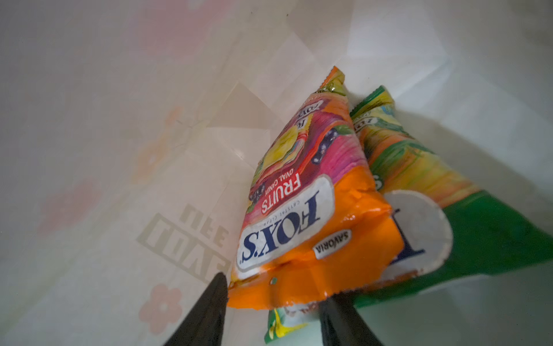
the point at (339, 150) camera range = 4.5 inches.
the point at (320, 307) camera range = 3.5 inches.
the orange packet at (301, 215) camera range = 4.6 inches.
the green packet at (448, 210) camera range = 3.3 inches.
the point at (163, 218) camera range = 6.1 inches.
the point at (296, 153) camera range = 5.9 inches.
